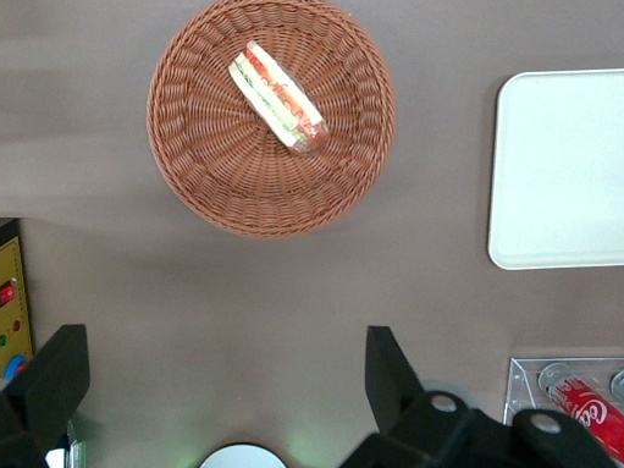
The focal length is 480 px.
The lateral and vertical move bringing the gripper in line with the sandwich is 1.1 inches right and 3.2 inches up.
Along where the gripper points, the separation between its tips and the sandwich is 14.1 inches.
